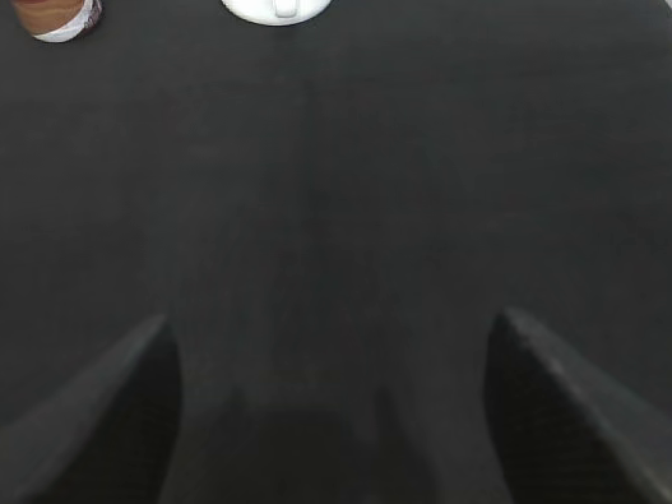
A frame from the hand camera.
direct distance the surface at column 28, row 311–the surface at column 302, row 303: 13.2 cm
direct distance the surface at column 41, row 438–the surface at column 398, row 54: 37.8 cm
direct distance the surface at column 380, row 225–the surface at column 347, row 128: 7.6 cm
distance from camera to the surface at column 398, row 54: 41.3 cm
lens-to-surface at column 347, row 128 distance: 37.5 cm
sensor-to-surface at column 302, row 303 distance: 30.7 cm
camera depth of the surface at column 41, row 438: 7.7 cm
